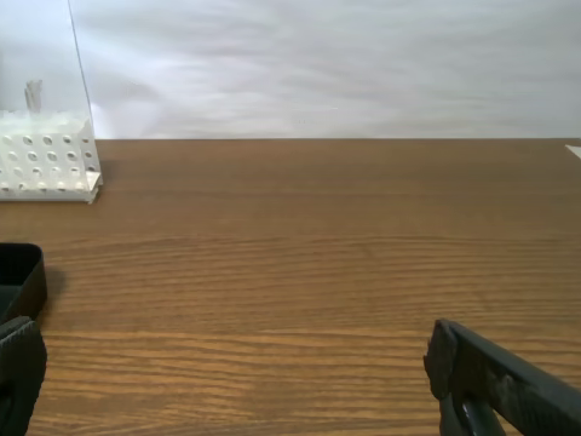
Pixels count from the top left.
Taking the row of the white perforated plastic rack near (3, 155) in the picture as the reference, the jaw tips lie below it.
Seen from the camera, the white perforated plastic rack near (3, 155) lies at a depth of 43.2 cm.
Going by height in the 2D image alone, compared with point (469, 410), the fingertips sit higher.
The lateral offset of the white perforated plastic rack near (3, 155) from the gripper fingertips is 27.8 cm left.
